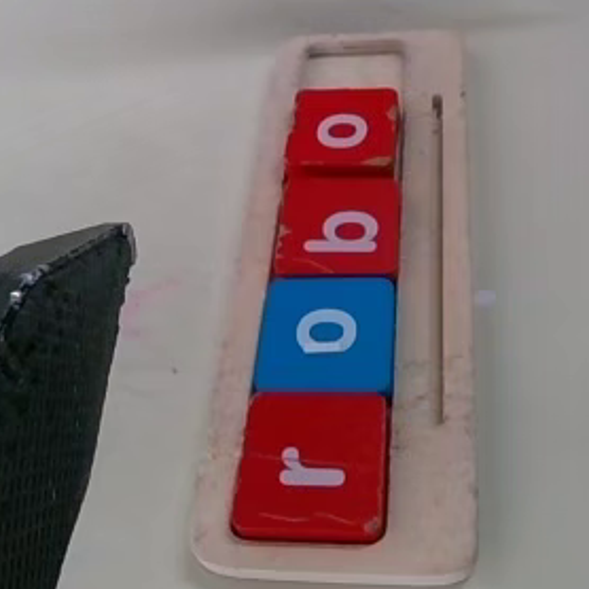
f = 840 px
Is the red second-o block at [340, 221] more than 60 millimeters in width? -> no
